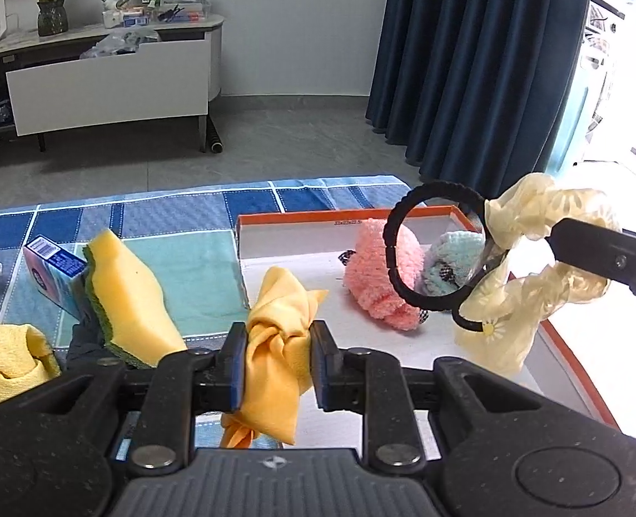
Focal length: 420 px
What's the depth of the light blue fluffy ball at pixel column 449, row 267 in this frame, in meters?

roughly 0.34 meters

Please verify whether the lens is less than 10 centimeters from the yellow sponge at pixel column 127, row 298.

no

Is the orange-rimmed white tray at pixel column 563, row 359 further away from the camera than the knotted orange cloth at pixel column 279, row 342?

yes

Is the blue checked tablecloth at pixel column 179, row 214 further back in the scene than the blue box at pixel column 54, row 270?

yes

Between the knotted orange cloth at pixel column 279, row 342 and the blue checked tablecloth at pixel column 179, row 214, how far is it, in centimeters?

roughly 34 centimeters

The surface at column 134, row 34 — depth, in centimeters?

roughly 97 centimeters

